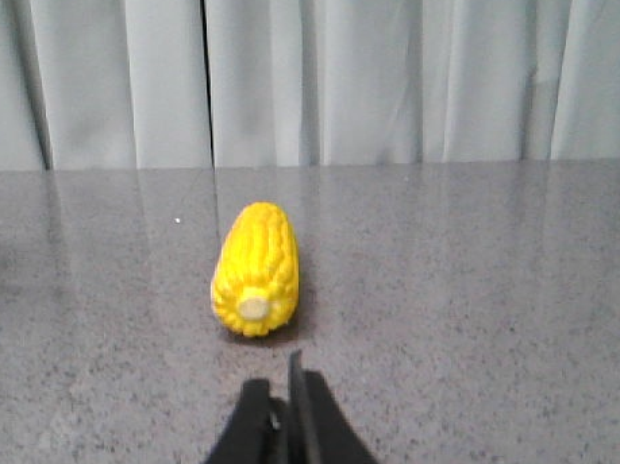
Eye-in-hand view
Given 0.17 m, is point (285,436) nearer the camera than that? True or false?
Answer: True
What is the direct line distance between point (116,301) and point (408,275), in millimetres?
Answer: 199 mm
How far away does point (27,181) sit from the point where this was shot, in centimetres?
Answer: 72.8 cm
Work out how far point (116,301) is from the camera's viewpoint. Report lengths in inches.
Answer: 16.9 in
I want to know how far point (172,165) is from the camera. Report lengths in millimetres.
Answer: 782 mm
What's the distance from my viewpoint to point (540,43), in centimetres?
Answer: 74.5 cm
